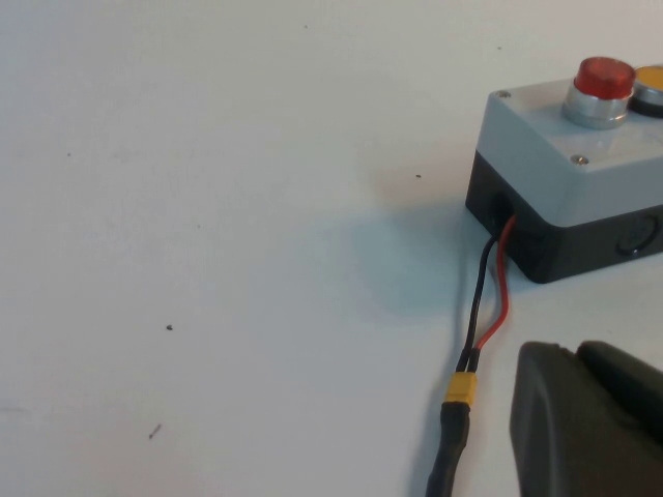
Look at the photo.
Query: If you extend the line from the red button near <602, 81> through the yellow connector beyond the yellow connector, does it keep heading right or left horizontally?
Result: Left.
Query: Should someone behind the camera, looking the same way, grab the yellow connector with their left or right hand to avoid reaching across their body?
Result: Right.
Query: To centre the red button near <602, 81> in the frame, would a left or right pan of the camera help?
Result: Right.
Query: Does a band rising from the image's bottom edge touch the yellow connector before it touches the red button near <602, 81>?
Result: Yes.
